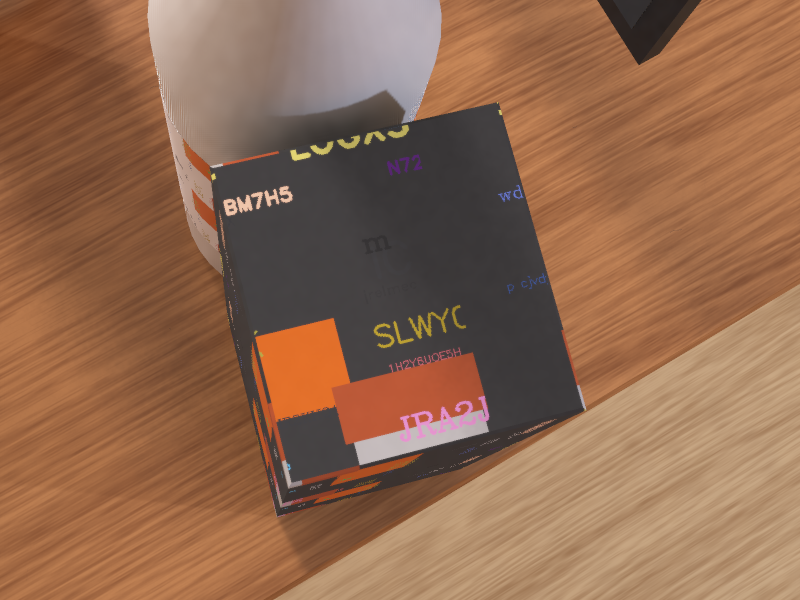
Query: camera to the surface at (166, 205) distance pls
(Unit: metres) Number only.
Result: 0.533
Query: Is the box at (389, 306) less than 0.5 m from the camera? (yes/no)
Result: yes
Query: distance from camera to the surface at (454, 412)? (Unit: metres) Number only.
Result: 0.319
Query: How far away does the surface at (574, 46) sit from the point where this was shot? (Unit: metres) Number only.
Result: 0.562
